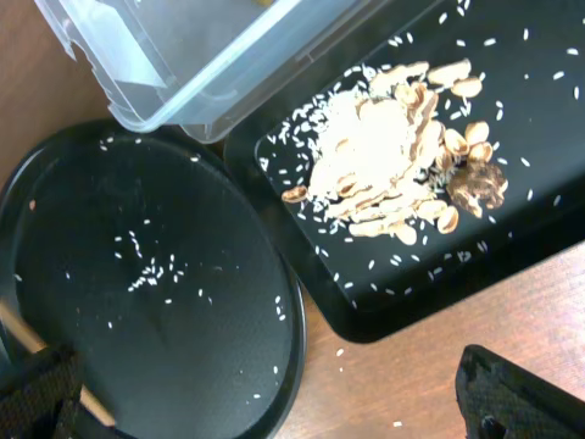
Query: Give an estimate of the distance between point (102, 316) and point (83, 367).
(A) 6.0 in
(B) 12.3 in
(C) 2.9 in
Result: C
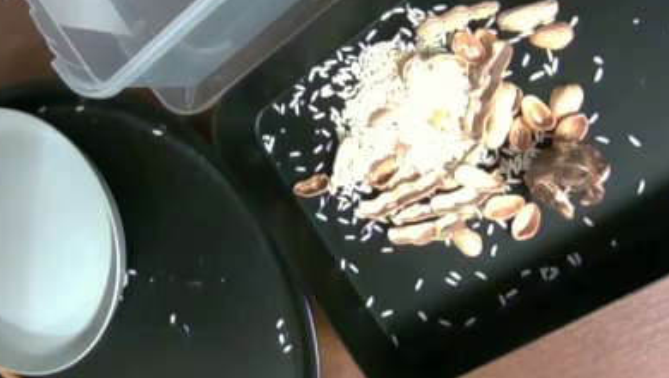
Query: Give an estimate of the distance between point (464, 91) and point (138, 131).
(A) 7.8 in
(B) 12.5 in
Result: A
